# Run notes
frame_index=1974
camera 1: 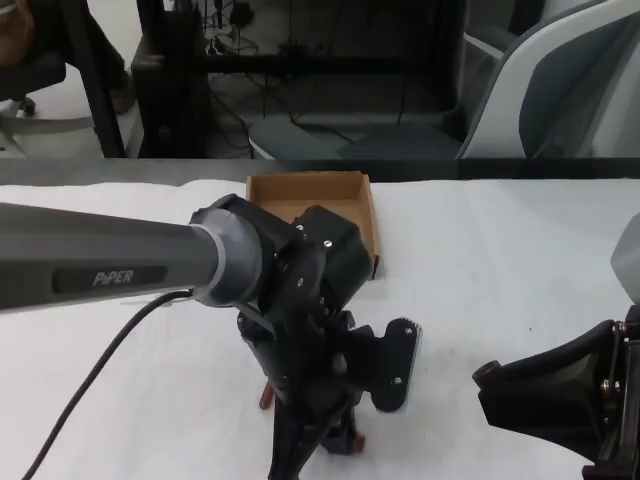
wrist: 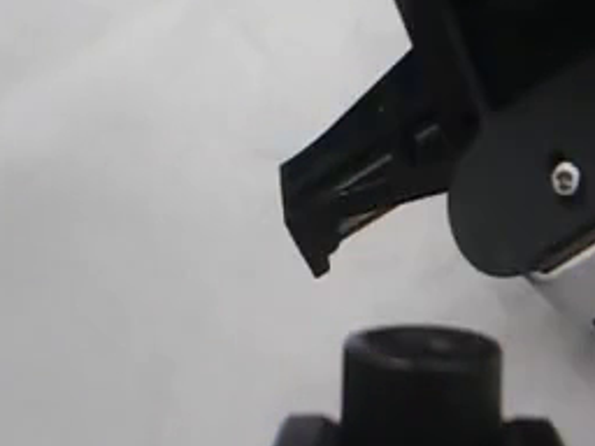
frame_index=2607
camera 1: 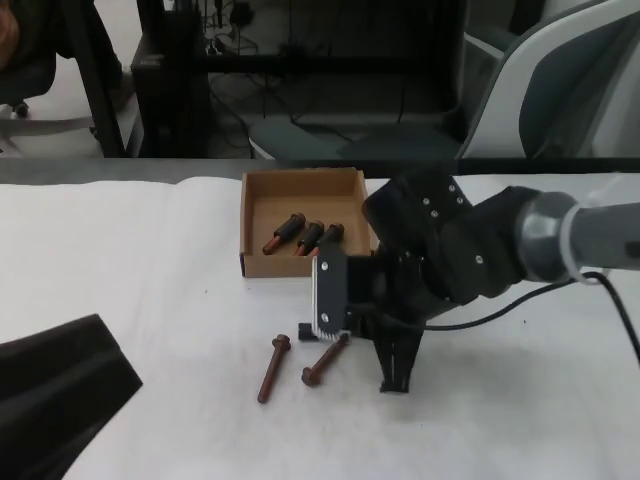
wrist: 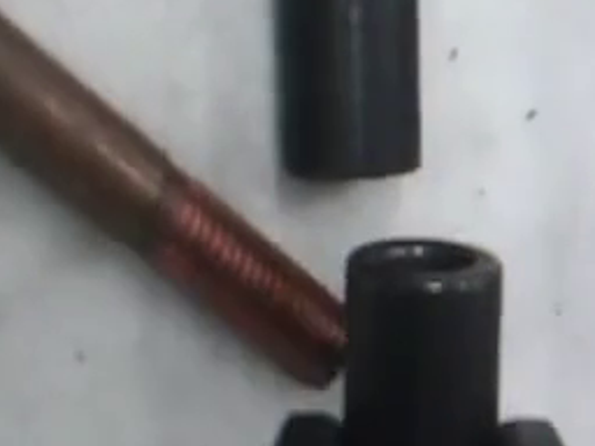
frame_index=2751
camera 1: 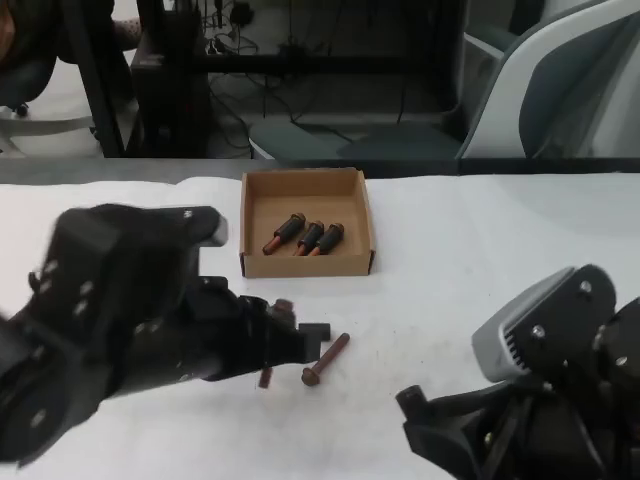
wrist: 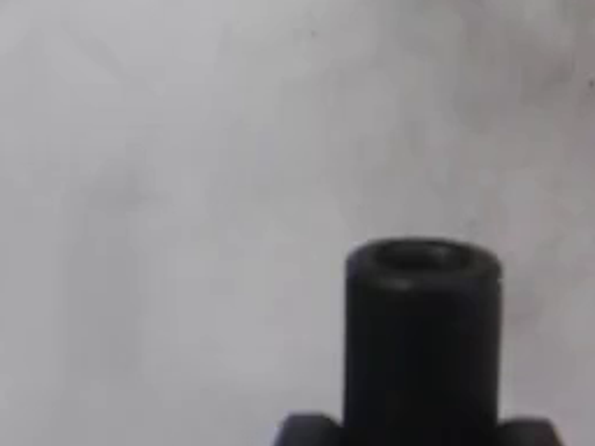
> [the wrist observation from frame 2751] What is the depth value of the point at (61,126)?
about 35.7 cm
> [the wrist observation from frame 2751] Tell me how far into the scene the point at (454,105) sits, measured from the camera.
about 32.8 cm
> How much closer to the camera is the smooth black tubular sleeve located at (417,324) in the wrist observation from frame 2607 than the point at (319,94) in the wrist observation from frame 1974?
29.9 cm
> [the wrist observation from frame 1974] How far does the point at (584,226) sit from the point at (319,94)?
about 21.7 cm
